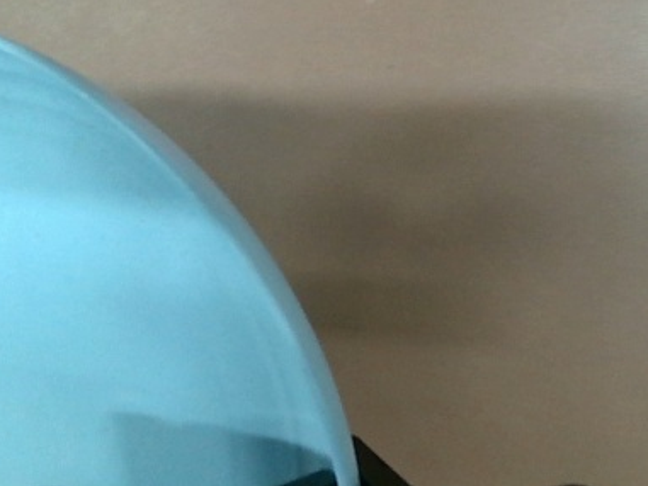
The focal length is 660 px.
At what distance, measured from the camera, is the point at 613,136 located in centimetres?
26.2

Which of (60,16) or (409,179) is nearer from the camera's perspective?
(409,179)

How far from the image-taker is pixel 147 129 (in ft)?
0.404

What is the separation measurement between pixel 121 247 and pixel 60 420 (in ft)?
0.172

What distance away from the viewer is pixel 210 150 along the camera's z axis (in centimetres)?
32.3

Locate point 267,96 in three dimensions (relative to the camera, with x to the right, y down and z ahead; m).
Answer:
(-0.025, -0.068, 0.307)

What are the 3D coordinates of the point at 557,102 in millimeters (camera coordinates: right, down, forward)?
(98, -59, 267)

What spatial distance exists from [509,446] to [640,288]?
0.320 ft

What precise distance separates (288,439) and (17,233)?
0.256 ft

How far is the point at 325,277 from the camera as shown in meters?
0.319

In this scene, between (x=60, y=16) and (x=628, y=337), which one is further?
(x=60, y=16)

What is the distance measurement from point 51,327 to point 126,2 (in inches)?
8.13

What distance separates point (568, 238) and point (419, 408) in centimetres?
10.9

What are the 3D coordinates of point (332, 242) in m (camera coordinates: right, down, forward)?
(0.005, -0.001, 0.313)

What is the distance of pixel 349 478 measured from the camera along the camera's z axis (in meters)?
0.125

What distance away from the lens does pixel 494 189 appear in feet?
0.930

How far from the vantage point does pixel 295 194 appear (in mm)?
314

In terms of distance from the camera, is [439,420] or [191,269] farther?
[439,420]

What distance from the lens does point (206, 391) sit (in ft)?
0.508

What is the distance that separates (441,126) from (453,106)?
0.034ft

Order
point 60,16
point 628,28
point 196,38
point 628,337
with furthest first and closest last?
point 60,16, point 196,38, point 628,337, point 628,28

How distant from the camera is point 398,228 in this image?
11.87 inches

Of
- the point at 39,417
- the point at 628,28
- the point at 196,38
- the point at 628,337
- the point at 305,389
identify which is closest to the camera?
the point at 305,389
